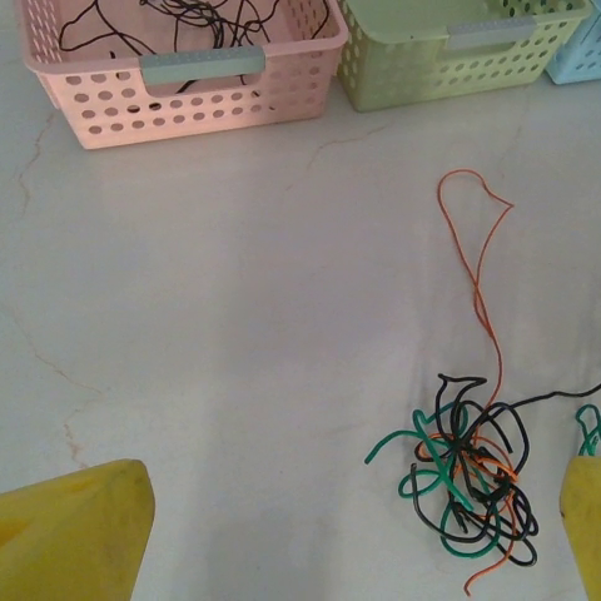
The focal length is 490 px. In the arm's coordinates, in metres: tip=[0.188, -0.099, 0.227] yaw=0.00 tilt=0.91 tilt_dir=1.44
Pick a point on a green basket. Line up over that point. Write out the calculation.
Green basket: at (413, 50)
Spot straight below the gripper: (295, 519)
Gap right in the image: about 0.072 m
Gap up in the image: about 0.318 m
Image right, in the arm's axes = (cos(yaw), sin(yaw)) = (cos(0.00), sin(0.00)) = (1.000, 0.000)
Image up, in the arm's axes = (-sin(yaw), cos(yaw)) = (0.000, 1.000)
Move = gap right * image right + gap up * image up = 0.072 * (1.000, 0.000) + 0.318 * (0.000, 1.000) = (0.072, 0.318) m
Target = tip + move = (0.188, -0.099) + (0.072, 0.318) = (0.260, 0.219) m
Distance to move = sqrt(0.072^2 + 0.318^2) = 0.326 m
Already lined up (within 0.02 m)? 0.326 >= 0.02, so no
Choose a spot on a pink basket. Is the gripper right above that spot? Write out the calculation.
Pink basket: at (271, 82)
Spot straight below the gripper: (295, 519)
Gap right in the image: about -0.032 m
Gap up in the image: about 0.289 m
Image right, in the arm's axes = (cos(yaw), sin(yaw)) = (cos(0.00), sin(0.00)) = (1.000, 0.000)
Image up, in the arm's axes = (-sin(yaw), cos(yaw)) = (0.000, 1.000)
Move = gap right * image right + gap up * image up = -0.032 * (1.000, 0.000) + 0.289 * (0.000, 1.000) = (-0.032, 0.289) m
Target = tip + move = (0.188, -0.099) + (-0.032, 0.289) = (0.156, 0.190) m
Distance to move = sqrt((-0.032)^2 + 0.289^2) = 0.291 m
Lined up (within 0.02 m)? 0.291 >= 0.02, so no
